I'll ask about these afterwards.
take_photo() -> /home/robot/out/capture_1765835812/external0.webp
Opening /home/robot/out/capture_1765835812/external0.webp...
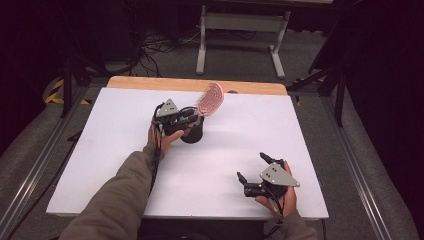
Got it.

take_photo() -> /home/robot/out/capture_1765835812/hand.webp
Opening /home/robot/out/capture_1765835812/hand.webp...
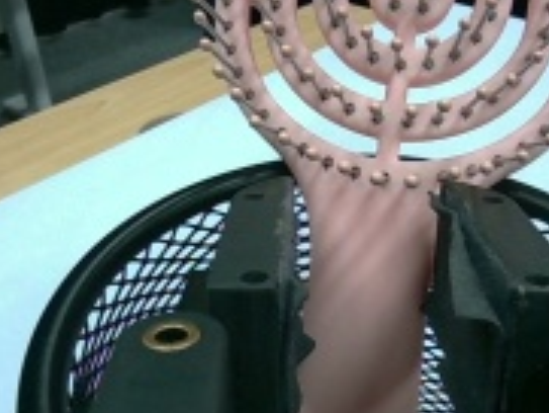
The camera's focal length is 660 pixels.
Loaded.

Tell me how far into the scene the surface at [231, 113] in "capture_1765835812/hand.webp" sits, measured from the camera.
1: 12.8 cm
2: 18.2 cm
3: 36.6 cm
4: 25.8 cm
3

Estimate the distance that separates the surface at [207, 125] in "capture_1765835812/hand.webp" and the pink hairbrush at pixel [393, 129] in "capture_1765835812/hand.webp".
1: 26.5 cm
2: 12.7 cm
1

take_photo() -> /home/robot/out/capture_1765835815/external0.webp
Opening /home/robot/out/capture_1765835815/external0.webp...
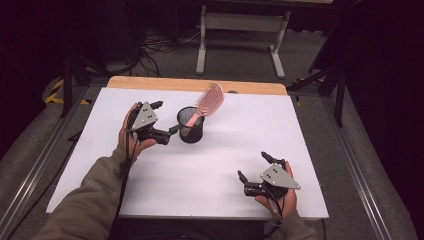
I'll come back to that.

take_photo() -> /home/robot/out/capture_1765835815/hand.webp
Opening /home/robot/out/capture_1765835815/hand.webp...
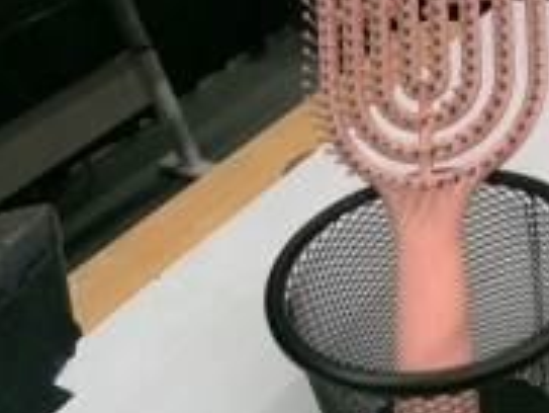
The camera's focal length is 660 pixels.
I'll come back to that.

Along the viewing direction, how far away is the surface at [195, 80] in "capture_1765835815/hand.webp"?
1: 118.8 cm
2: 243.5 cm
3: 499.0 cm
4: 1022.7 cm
2

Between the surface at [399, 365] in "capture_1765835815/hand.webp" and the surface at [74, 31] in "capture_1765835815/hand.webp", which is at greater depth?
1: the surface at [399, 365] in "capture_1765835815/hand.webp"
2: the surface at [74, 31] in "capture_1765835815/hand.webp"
2

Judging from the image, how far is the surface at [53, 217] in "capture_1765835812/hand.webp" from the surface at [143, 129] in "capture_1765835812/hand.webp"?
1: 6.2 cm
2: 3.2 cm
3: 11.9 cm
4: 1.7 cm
3

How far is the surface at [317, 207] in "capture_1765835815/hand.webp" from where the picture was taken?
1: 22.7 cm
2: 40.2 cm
2

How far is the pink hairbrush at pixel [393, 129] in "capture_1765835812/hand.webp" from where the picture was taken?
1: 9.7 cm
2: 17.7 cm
1

